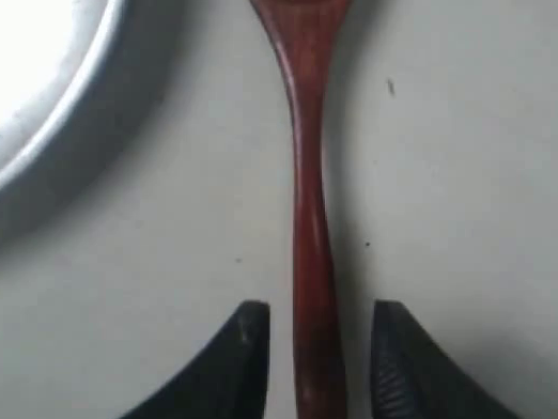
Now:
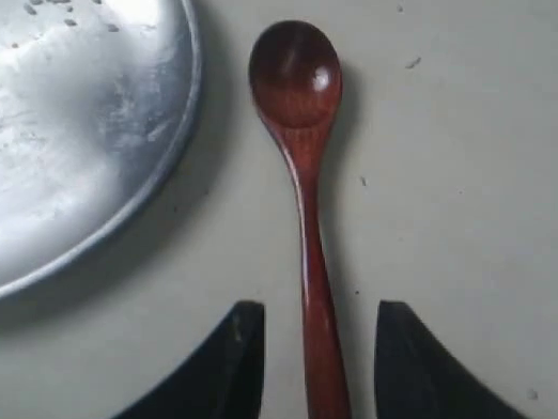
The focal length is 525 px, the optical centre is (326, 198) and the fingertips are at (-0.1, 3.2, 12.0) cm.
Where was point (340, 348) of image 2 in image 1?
[337, 323]
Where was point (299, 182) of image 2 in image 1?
[297, 98]
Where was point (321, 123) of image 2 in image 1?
out of view
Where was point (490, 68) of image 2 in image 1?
out of view
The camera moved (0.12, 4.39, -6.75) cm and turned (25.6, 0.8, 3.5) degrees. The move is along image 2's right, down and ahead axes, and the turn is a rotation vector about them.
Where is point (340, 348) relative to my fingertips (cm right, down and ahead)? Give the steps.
In image 1: (337, 323)
Lens distortion: small
Without the rotation = (337, 323) rotated by (-25.6, -0.8, -3.5) degrees = (349, 622)
Shift in y = 622 − 348 = 274 px
Pixels from centre = 622 − 198 = 424 px
Depth = (focal length × move down − pixels from centre × move ahead) ÷ shift = (525 × 4.39 − 424 × (-6.75)) ÷ 274 = (2304.75 − (-2862)) ÷ 274 = 5166.75 ÷ 274 = 18.9 cm
Right of the camera = (x − centre x) × depth ÷ focal length = (340 − 326) × 18.9 ÷ 525 = 0.5 cm
Down from the camera = (y − centre y) × depth ÷ focal length = (348 − 198) × 18.9 ÷ 525 = 5.4 cm
From the fingertips = (right, down, depth) − fingertips = (0.5, 5.4, 18.9) − (-0.1, 3.2, 12.0) = (0.6, 2.2, 6.9) cm
Between the fingers? no
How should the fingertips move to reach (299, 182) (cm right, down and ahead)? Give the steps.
In image 1: (297, 98)
Lens distortion: small
Without the rotation = (297, 98) rotated by (-25.6, -0.8, -3.5) degrees = (290, 339)
Shift in y = 339 − 182 = 157 px
Pixels from centre = 339 − 198 = 141 px
Depth = (focal length × move down − pixels from centre × move ahead) ÷ shift = (525 × 4.39 − 141 × (-6.75)) ÷ 157 = (2304.75 − (-951.75)) ÷ 157 = 3256.5 ÷ 157 = 20.7 cm
Right of the camera = (x − centre x) × depth ÷ focal length = (299 − 326) × 20.7 ÷ 525 = -1.1 cm
Down from the camera = (y − centre y) × depth ÷ focal length = (182 − 198) × 20.7 ÷ 525 = -0.6 cm
From the fingertips = (right, down, depth) − fingertips = (-1.1, -0.6, 20.7) − (-0.1, 3.2, 12.0) = (-1.0, -3.8, 8.7) cm
Between the fingers? no
